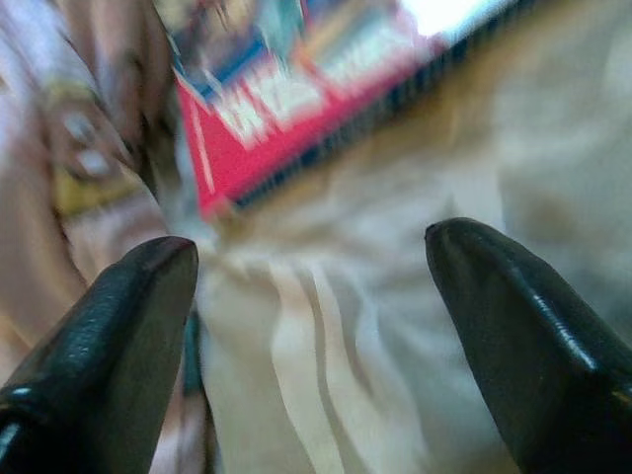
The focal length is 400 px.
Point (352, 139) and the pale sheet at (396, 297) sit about 6 cm from each other.
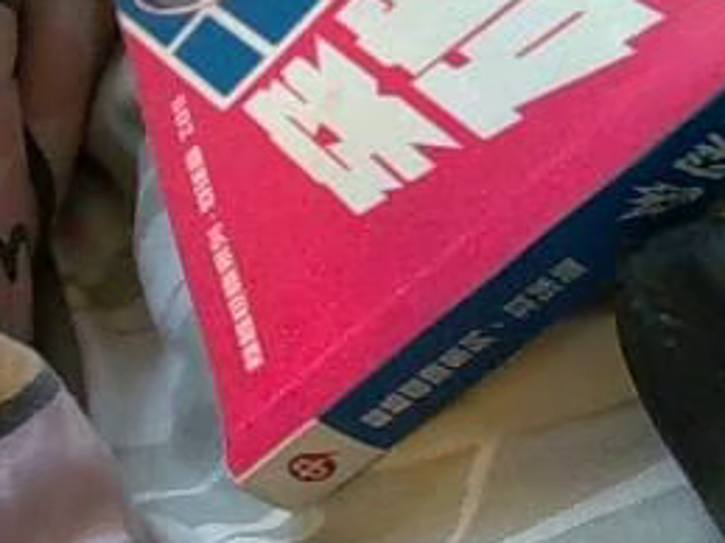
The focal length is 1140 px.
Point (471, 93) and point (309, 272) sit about 3 cm from each other.
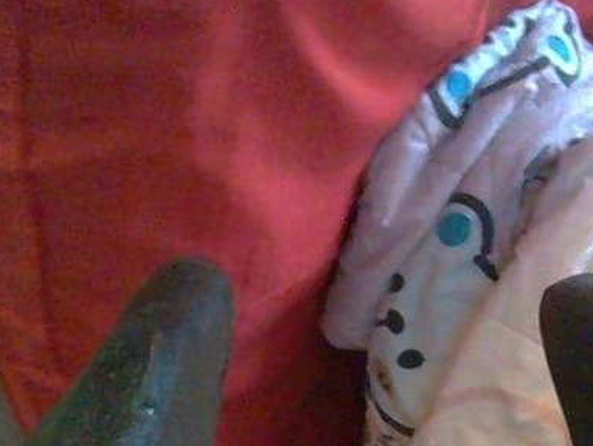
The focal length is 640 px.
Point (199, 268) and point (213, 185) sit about 19 cm from each other.
